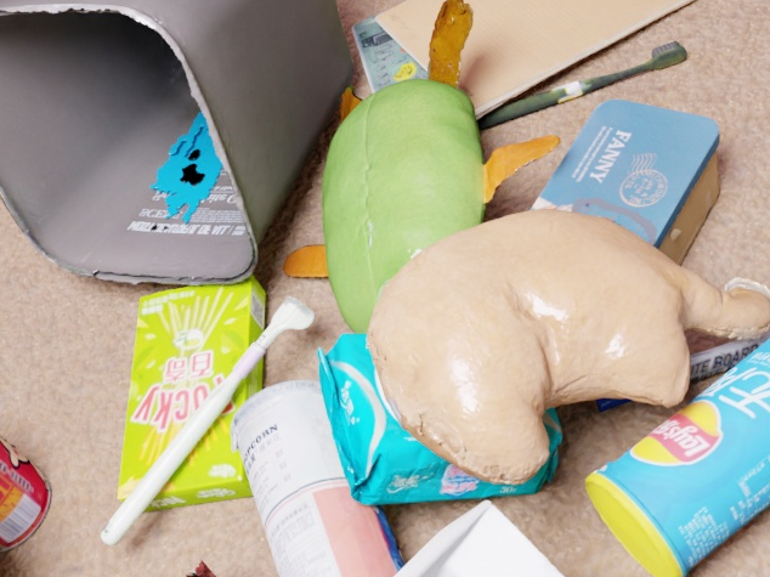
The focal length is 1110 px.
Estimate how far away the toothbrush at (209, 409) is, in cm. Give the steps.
Edge pixels: (305, 304), (101, 535)
Actual size across the view ≈ 19.0 cm
Size in pixels = sqrt((305 - 101)^2 + (535 - 304)^2) = 308 px
Distance = focal length * actual size / size in pixels = 1110 * 19.0 / 308 = 68.5 cm
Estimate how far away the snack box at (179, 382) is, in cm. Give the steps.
Edge pixels: (207, 284), (182, 506)
Actual size across the view ≈ 14.6 cm
Size in pixels = sqrt((207 - 182)^2 + (506 - 284)^2) = 223 px
Distance = focal length * actual size / size in pixels = 1110 * 14.6 / 223 = 72.7 cm
